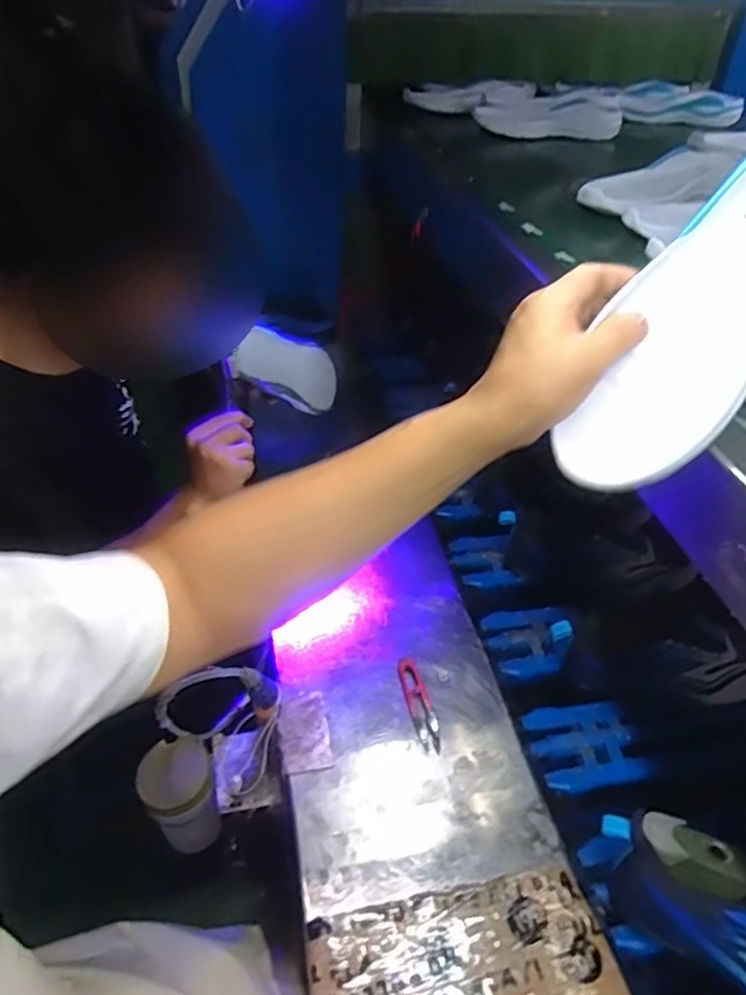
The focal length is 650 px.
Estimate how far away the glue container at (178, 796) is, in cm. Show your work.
Edge pixels: (184, 737), (184, 854)
Physical span ≈ 12.7 cm
Apparent span = 854 - 737 = 117 px
Depth = focal length * physical span / apparent span = 650 * 12.7 / 117 = 70.6 cm
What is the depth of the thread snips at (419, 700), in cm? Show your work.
Edge pixels: (404, 658), (435, 752)
Physical span ≈ 10.5 cm
Apparent span = sqrt((435 - 404)^2 + (752 - 658)^2) = 99 px
Depth = focal length * physical span / apparent span = 650 * 10.5 / 99 = 68.9 cm
